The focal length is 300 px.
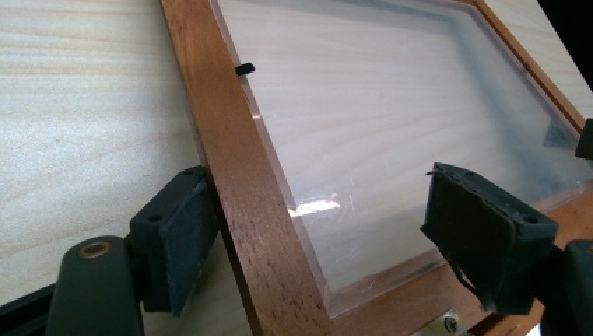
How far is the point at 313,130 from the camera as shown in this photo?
151 millimetres

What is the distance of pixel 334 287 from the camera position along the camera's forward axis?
10.9 centimetres

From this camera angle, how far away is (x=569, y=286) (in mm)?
55

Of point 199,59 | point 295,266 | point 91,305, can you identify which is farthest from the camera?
point 199,59

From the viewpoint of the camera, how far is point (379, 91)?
0.19 m

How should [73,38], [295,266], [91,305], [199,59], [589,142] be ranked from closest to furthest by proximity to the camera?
[91,305], [295,266], [199,59], [73,38], [589,142]

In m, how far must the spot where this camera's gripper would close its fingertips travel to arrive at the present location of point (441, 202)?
0.04

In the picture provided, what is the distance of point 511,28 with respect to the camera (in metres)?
0.34

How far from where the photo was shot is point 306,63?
0.17 meters

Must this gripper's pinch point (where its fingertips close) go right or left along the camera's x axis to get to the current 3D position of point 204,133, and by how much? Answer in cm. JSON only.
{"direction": "left", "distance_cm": 3.4}

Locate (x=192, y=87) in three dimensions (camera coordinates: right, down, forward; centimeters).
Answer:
(-3.0, -2.3, 8.6)

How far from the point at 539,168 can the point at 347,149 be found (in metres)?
0.19

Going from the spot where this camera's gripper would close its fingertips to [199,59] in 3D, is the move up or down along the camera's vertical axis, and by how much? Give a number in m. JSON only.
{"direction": "up", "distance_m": 0.040}

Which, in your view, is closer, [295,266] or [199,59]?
[295,266]

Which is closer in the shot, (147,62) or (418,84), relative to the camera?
(147,62)

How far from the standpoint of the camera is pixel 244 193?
76mm

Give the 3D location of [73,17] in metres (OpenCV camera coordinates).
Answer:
(-0.086, -0.058, 0.116)

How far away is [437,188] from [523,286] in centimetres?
3.4

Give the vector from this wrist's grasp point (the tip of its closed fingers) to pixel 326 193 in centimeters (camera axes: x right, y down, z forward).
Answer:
(0.4, 0.4, 2.7)

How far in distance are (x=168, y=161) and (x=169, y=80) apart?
0.04 meters

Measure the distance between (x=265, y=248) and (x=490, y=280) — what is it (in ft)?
0.17

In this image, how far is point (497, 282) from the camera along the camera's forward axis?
0.07 meters

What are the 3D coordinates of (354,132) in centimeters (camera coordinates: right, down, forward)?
(3.1, -1.9, 16.3)

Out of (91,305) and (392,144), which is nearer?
(91,305)

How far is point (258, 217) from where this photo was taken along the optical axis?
74 mm

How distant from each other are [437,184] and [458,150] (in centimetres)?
12.8

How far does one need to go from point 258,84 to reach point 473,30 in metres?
0.25
